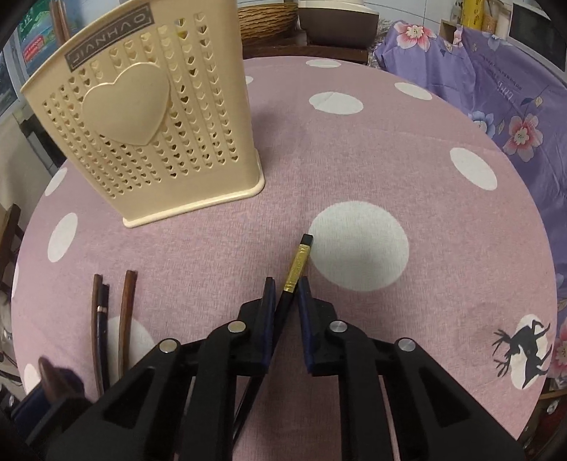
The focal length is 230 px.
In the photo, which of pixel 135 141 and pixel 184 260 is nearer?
pixel 135 141

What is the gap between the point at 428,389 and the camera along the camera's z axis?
47 millimetres

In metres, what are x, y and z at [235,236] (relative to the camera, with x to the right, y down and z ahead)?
(-0.033, 0.004, 0.153)

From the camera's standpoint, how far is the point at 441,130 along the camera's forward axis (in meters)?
0.216

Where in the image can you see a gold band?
(295, 269)

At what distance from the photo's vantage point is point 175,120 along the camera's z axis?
10.3 centimetres

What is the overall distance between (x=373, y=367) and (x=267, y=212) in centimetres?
12.6

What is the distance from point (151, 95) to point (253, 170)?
90 mm

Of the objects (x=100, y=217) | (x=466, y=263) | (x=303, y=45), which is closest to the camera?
(x=466, y=263)

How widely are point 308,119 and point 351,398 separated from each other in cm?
24.7

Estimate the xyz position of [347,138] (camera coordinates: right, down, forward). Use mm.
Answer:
(64, -93, 205)

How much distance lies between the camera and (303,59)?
375 mm

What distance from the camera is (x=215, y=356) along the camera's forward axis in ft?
0.202

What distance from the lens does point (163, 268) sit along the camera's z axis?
14.3cm

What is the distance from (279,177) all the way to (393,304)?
0.419 feet

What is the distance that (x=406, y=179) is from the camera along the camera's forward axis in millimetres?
171

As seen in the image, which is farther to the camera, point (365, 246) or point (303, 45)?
point (303, 45)

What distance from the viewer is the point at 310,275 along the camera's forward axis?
5.28 inches
